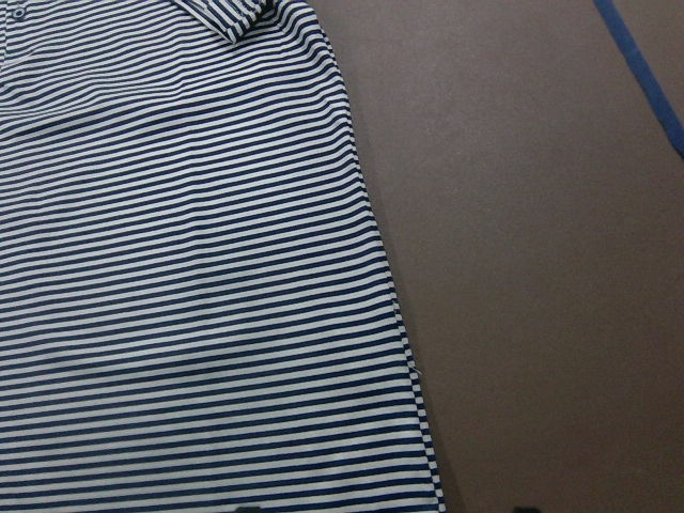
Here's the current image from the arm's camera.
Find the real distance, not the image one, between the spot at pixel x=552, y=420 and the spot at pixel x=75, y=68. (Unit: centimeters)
39.5
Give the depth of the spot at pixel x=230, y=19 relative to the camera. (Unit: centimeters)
34.5
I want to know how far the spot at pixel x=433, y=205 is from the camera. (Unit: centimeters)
29.0
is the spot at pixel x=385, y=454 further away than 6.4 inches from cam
yes
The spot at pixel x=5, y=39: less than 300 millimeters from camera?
no
